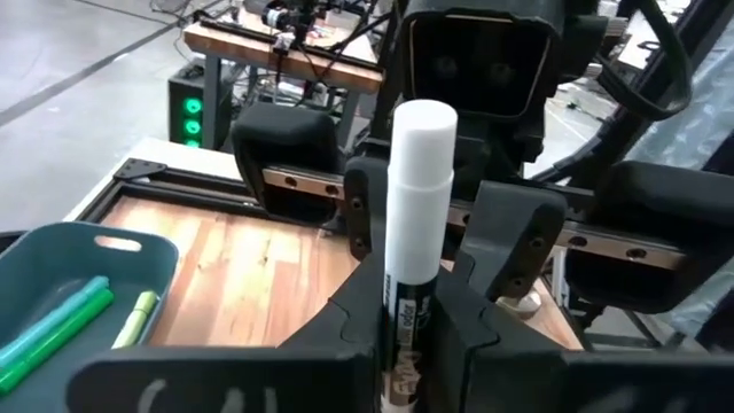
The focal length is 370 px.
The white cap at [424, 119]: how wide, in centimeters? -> 1.0 cm or so.
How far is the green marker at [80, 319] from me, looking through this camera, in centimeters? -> Looks like 38.3 cm.
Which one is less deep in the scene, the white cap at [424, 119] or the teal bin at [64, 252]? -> the white cap
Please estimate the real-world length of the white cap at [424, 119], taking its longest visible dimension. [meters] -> Roughly 0.015 m.
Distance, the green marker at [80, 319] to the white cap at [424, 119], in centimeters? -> They're about 46.7 cm apart.
